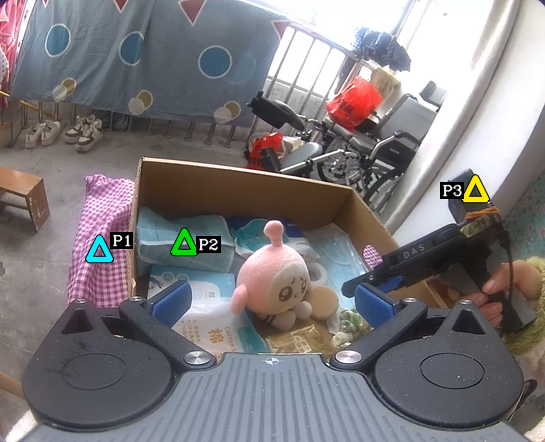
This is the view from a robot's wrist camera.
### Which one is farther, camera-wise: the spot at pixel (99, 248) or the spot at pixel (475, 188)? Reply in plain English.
Of the pair the spot at pixel (99, 248) and the spot at pixel (475, 188), the one farther out is the spot at pixel (99, 248).

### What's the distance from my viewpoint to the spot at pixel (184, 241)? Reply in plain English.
The distance between the lens and the spot at pixel (184, 241) is 11.1 inches.

